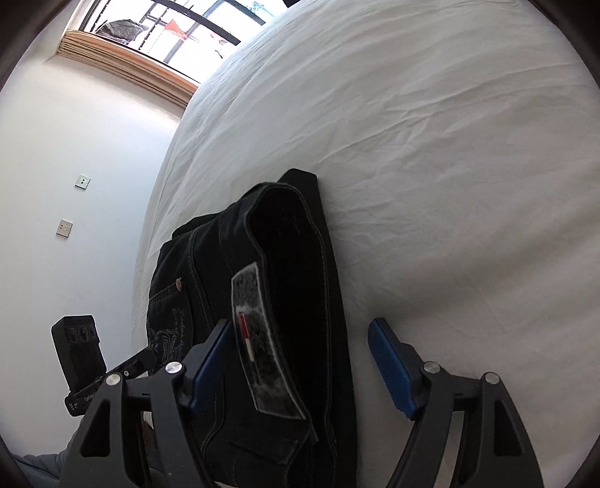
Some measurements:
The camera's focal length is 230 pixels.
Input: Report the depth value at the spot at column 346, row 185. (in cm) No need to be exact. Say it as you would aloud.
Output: sixteen centimetres
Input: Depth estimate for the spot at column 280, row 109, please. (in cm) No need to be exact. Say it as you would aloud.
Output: twenty-seven centimetres
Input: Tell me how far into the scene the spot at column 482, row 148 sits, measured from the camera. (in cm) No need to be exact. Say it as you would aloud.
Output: ten centimetres
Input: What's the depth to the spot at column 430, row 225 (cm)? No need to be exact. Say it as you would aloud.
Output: eleven centimetres
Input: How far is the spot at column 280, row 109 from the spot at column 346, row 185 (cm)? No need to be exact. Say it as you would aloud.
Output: eighteen centimetres
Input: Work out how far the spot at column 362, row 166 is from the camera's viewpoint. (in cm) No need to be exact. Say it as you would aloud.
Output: sixteen centimetres
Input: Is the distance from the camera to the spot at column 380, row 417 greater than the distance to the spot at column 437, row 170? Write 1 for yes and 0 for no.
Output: 0
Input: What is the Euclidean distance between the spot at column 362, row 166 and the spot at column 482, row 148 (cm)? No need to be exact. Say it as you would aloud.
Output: nine centimetres
